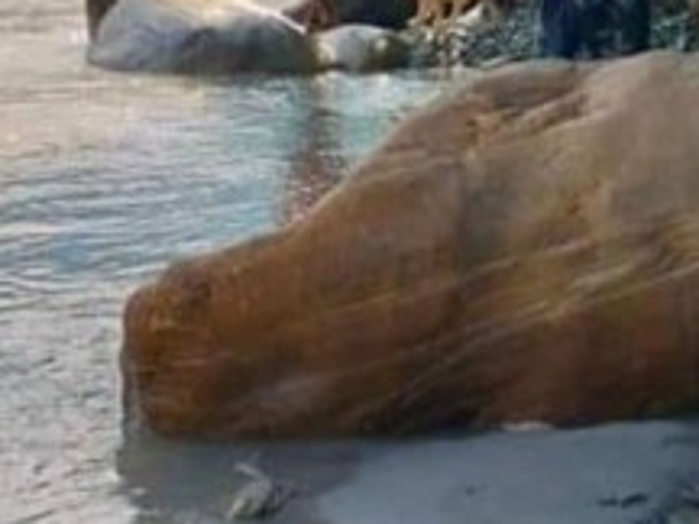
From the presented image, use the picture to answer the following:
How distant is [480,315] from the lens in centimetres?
838

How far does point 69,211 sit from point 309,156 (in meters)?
1.68

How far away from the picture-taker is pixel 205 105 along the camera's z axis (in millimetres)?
16089

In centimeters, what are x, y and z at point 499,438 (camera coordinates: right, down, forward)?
(41, 48, 825)

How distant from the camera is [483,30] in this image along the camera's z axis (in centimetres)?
1801

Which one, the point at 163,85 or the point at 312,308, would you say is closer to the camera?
the point at 312,308

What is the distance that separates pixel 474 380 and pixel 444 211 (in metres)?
0.47

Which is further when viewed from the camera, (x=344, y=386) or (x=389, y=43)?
(x=389, y=43)

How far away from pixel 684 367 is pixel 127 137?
22.8ft

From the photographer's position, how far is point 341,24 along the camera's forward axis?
765 inches

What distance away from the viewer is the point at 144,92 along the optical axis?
55.4ft

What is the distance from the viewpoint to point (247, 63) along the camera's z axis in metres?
17.5

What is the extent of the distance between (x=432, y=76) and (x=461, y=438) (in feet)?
29.3

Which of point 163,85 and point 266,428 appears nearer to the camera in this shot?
point 266,428

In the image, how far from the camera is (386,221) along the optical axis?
27.6ft

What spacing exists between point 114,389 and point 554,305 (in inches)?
64.1

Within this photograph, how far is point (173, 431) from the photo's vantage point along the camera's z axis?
861 centimetres

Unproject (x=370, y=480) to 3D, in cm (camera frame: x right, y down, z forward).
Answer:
(6, 57, 803)

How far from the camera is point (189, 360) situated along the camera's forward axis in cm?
855

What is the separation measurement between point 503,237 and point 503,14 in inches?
384

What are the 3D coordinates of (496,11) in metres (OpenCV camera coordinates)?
(0.88, -1.50, 18.24)
